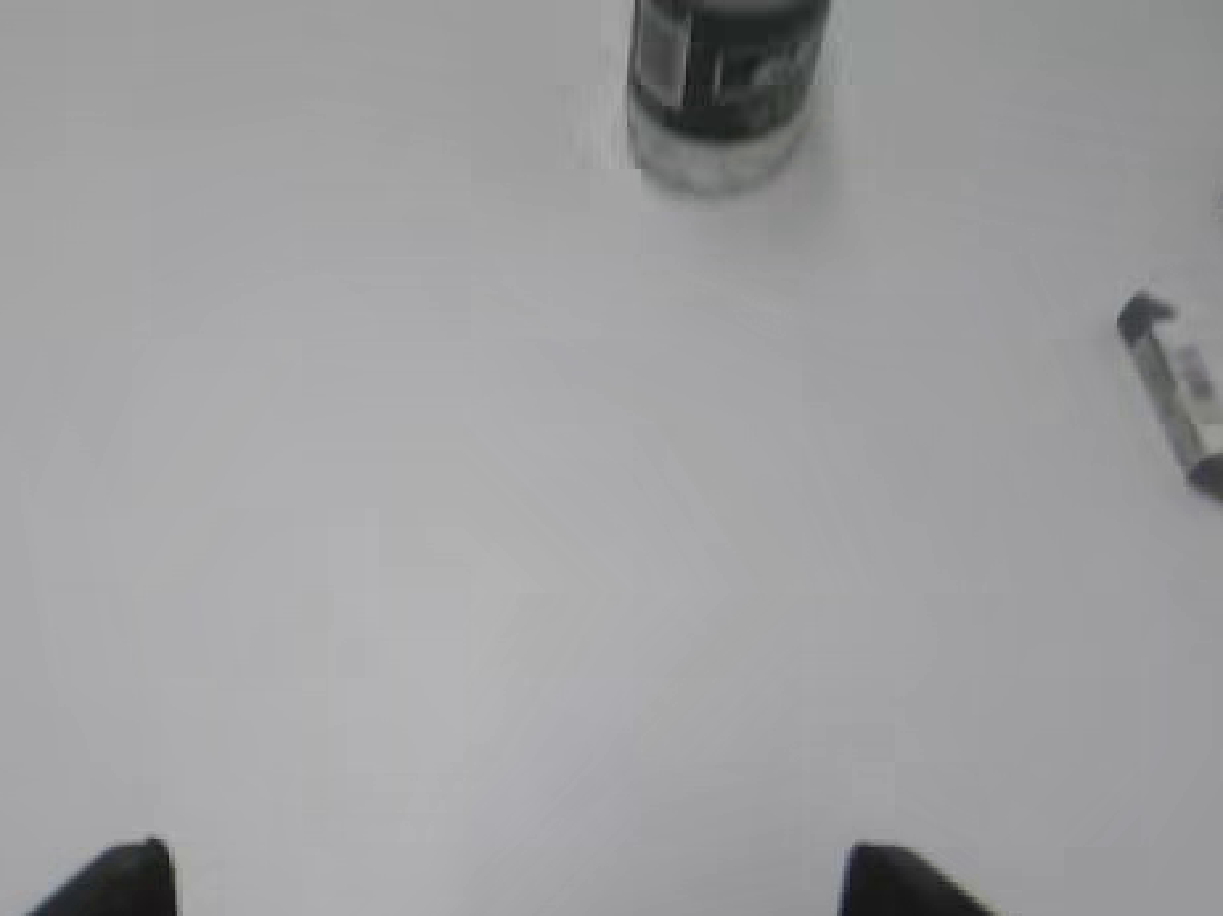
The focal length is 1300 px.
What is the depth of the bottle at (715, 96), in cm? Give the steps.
True span ≈ 5.5 cm
Endpoints: (628, 96), (808, 96)
Apparent span = 808 - 628 = 180 px
Depth = focal length × true span / apparent span = 1300 × 5.5 / 180 = 39.7 cm
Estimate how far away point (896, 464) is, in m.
0.395
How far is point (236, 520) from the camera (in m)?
0.401
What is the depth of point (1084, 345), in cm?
40.6
